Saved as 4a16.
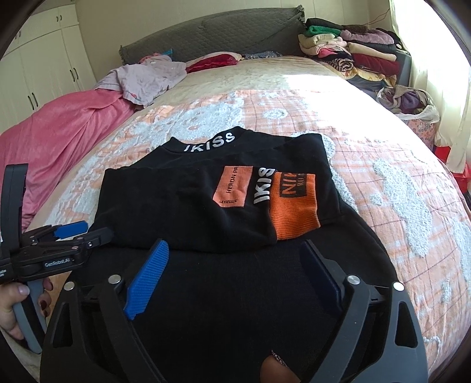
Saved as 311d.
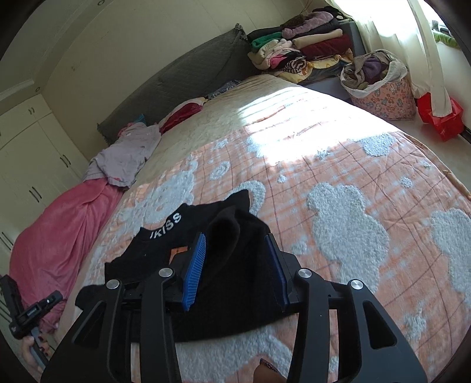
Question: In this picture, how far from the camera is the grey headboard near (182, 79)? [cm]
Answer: approx. 163.7 centimeters

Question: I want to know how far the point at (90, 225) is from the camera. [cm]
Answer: approx. 63.9 centimeters

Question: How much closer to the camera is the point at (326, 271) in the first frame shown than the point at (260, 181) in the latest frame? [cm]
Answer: 27.0 centimeters

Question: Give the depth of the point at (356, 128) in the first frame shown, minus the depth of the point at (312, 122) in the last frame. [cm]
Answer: -9.1 centimeters

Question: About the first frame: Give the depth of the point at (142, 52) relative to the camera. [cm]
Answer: approx. 141.7 centimeters

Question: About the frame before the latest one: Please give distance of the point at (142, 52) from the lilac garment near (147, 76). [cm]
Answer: approx. 128.9 centimeters

